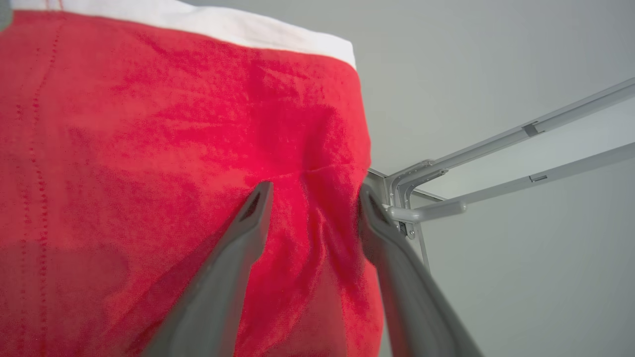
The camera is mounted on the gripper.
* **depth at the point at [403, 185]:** 80.1 centimetres
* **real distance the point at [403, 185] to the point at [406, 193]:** 3.3 centimetres
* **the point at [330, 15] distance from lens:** 39.6 centimetres
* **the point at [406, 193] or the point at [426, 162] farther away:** The point at [406, 193]
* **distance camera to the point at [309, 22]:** 40.2 centimetres
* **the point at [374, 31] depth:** 40.6 centimetres
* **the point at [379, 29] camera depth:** 40.0 centimetres
